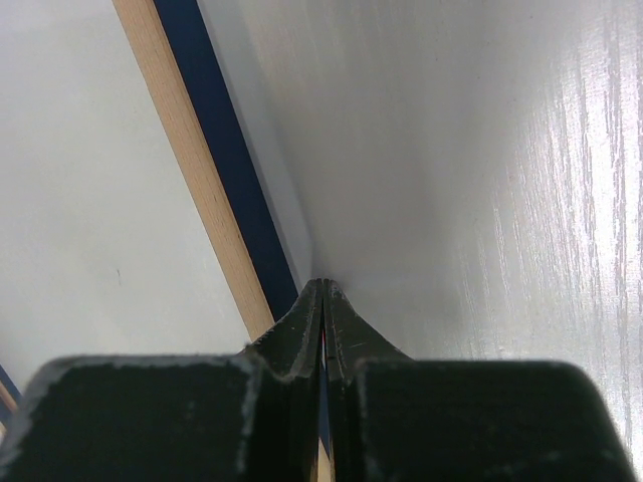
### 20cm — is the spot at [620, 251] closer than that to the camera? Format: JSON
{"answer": true}

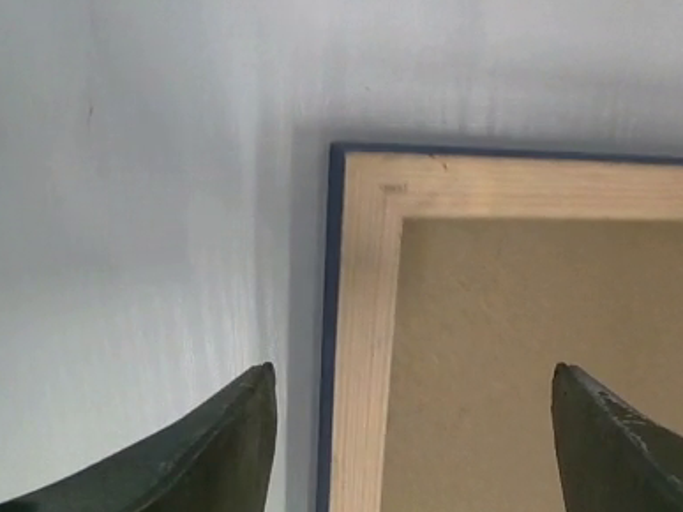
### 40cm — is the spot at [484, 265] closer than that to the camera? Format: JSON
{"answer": true}

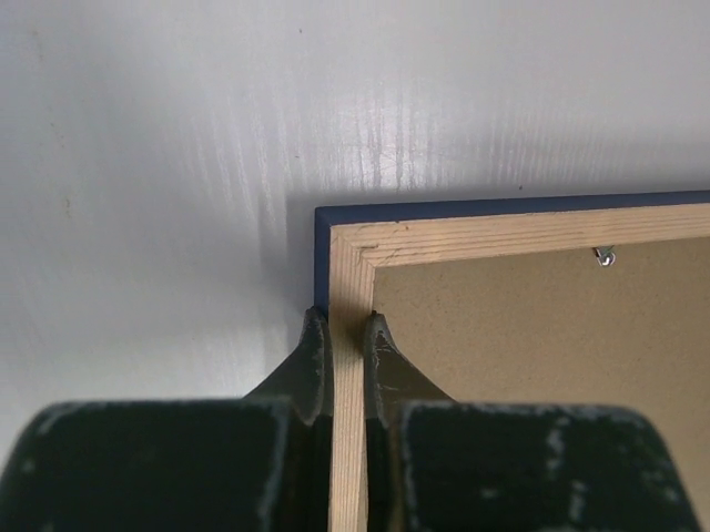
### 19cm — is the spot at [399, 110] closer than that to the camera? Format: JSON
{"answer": true}

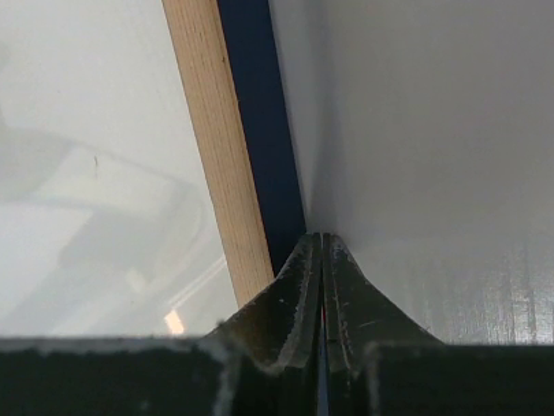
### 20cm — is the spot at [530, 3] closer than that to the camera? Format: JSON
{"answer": true}

